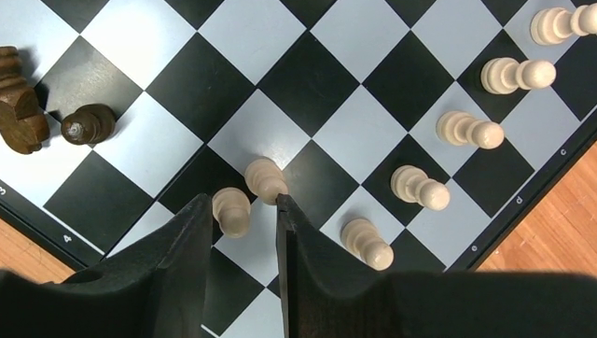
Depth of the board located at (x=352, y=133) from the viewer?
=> It's about 178 mm away.
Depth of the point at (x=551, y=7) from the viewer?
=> It's about 189 mm away.
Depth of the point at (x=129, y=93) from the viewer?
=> It's about 152 mm away.
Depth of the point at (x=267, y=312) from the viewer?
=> It's about 187 mm away.
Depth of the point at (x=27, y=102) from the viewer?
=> It's about 134 mm away.
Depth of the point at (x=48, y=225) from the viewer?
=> It's about 155 mm away.
